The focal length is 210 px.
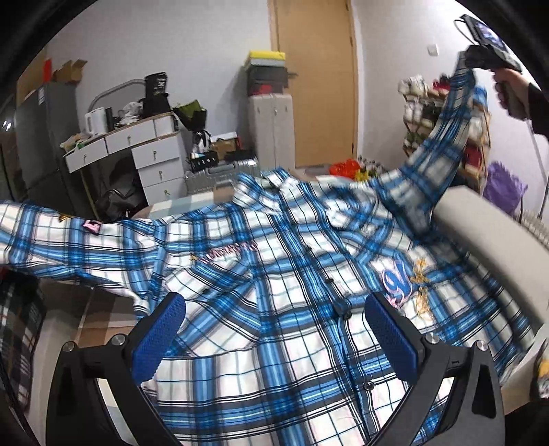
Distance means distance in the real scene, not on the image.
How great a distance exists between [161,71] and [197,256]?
5.723 ft

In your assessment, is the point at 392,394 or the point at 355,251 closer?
the point at 392,394

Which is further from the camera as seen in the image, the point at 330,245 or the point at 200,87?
the point at 200,87

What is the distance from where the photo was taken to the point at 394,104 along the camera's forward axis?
1.373 metres

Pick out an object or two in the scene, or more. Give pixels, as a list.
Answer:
- table [494,220]

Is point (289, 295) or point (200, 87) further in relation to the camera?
point (200, 87)

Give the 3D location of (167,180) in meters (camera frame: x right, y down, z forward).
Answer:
(-0.710, -0.370, 1.288)

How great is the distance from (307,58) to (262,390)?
216.0cm

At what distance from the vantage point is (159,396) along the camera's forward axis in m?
0.149

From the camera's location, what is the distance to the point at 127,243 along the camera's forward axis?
28.5 cm

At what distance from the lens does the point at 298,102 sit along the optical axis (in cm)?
164.9

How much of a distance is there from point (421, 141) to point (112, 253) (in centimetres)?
161.3

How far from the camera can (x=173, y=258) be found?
1.089ft

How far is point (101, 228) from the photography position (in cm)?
24.5

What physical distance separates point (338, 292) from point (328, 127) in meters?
2.022

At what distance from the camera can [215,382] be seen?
17.1 centimetres

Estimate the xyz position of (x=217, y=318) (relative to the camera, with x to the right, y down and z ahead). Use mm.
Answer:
(-66, 102, 237)

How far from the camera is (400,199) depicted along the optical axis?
36.7cm
